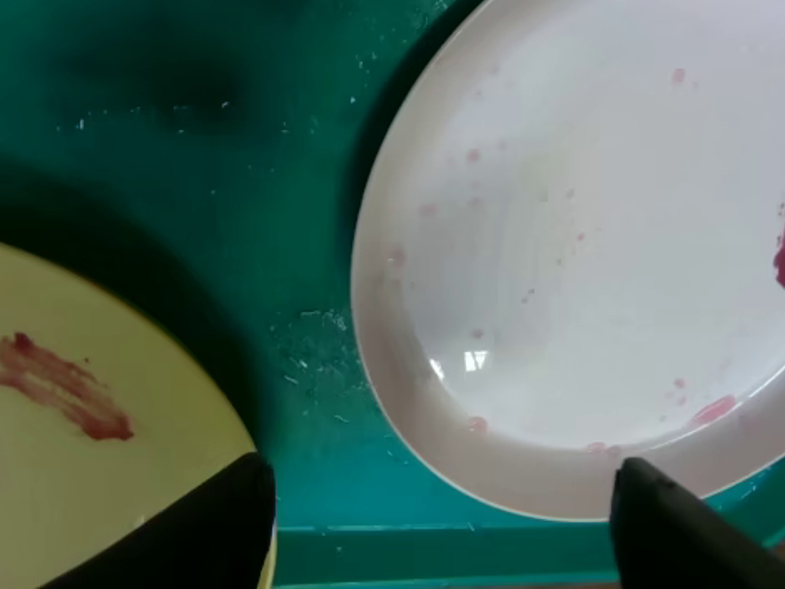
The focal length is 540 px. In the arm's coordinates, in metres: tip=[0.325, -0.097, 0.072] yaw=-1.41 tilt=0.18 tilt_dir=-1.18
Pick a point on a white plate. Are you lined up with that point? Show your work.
White plate: at (625, 239)
Where the gripper would land: (398, 311)
Offset right in the picture ≈ 0.071 m
Offset up in the picture ≈ 0.017 m
Picture right, in the arm's axes = (cos(yaw), sin(yaw)) = (cos(-1.41), sin(-1.41)) = (0.160, -0.987)
Picture up, in the arm's axes = (-sin(yaw), cos(yaw)) = (0.987, 0.160)
Move = offset right · picture right + offset up · picture up = 0.071 · (0.160, -0.987) + 0.017 · (0.987, 0.160) = (0.028, -0.067) m
Target = tip + move = (0.325, -0.097) + (0.028, -0.067) = (0.353, -0.164) m
Distance to move = √(0.028² + (-0.067)²) = 0.073 m
Lined up (within 0.02 m)? 0.073 ≥ 0.02, so no
